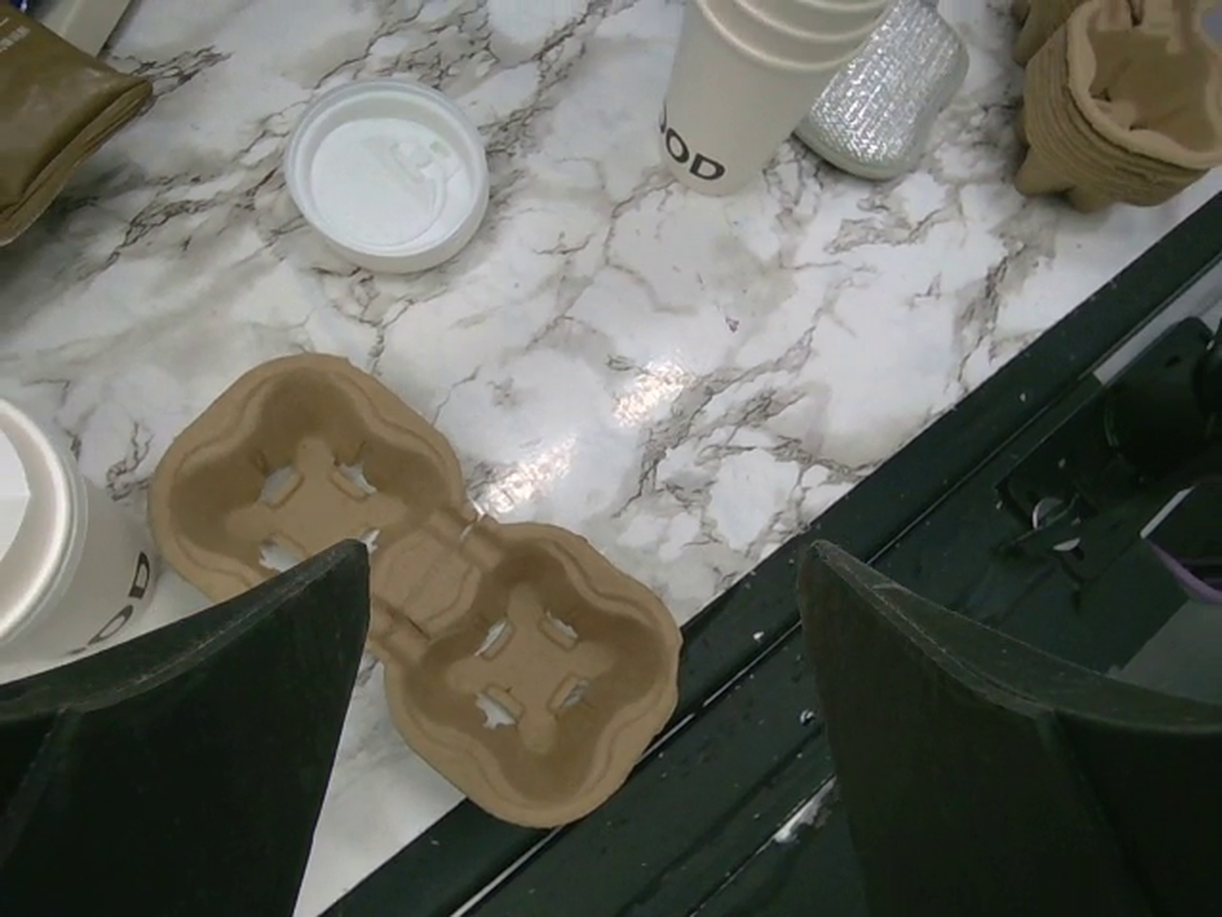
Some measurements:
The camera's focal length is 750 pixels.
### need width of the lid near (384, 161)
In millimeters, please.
Just about 96 millimeters.

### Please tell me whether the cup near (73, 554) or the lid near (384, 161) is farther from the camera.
The lid.

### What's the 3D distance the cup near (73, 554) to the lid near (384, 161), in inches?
Roughly 9.2 inches.

